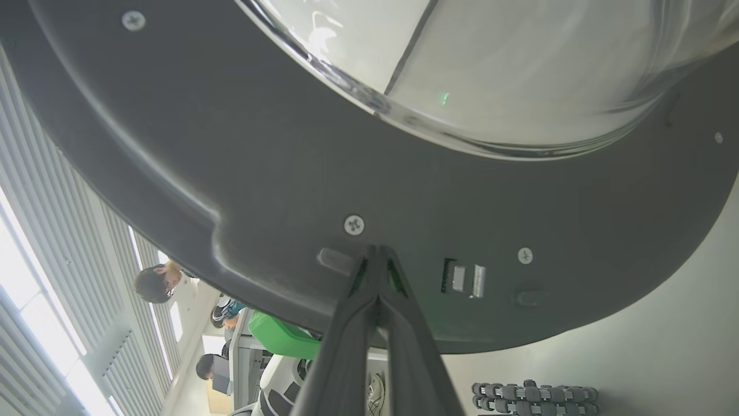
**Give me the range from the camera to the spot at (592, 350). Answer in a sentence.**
The distance between the lens and the spot at (592, 350) is 0.463 m.

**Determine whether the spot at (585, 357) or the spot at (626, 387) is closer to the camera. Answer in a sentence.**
Depth-wise, of the spot at (585, 357) and the spot at (626, 387), the nearer is the spot at (626, 387).

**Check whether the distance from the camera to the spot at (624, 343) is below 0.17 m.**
No.

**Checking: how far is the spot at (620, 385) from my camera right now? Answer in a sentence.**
From where the picture was taken, the spot at (620, 385) is about 0.406 m away.

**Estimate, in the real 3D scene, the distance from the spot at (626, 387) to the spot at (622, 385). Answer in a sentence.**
As the crow flies, the spot at (626, 387) to the spot at (622, 385) is 0.006 m.

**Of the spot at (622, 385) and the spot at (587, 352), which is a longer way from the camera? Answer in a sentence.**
Of the two, the spot at (622, 385) and the spot at (587, 352), the farther is the spot at (587, 352).

